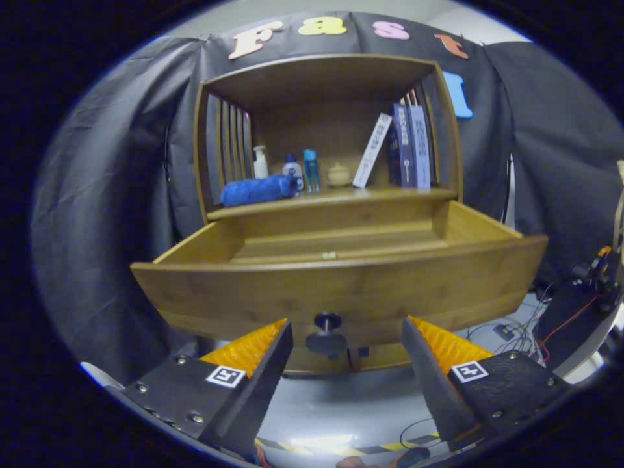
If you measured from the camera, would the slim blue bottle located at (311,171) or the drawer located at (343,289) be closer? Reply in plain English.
The drawer, it seems.
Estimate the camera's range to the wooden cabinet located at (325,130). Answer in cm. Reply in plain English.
That's 66.1 cm.
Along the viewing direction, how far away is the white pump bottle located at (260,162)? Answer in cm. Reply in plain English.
It's roughly 63.2 cm from the lens.
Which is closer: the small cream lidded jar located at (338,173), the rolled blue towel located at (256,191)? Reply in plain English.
The rolled blue towel is closest.
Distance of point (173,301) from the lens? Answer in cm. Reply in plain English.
22.2 cm, roughly.
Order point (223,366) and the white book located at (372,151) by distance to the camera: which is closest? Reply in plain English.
Closer: point (223,366)
